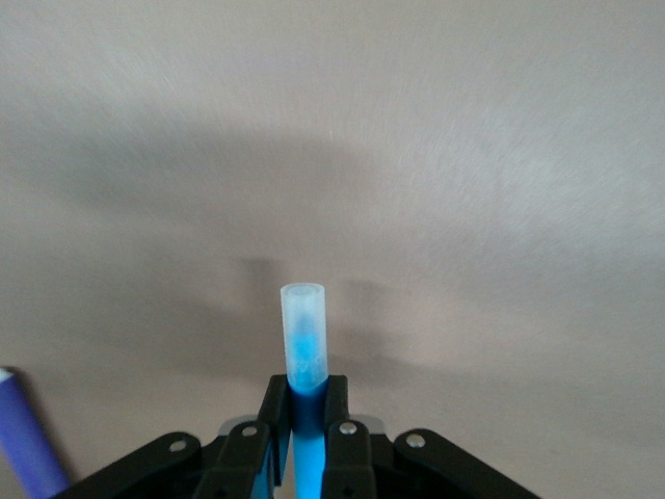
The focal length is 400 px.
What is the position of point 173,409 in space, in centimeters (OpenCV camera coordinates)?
(-8.0, 7.8, 19.8)

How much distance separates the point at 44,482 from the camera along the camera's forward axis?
0.650ft

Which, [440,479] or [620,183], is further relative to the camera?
[620,183]

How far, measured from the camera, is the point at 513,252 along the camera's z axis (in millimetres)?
178

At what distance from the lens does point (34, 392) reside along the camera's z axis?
0.198 m

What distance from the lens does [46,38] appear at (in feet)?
0.538

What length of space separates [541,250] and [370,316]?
0.269ft

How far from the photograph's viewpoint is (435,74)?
16.4 cm

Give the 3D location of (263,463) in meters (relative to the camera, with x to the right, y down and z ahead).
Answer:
(-0.019, 0.055, 0.104)

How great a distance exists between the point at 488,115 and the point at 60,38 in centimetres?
17.9

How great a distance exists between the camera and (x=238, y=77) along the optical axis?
166 millimetres

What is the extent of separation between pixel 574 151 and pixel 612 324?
82 mm

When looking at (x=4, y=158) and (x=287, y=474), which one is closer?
(x=4, y=158)

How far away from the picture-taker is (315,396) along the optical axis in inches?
5.57

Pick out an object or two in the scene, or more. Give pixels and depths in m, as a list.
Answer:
- blue marker [304, 359]: 0.138 m

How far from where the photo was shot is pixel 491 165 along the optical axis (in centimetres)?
17.1

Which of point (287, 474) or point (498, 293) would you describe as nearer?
point (498, 293)

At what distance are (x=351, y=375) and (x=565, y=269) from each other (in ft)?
0.358
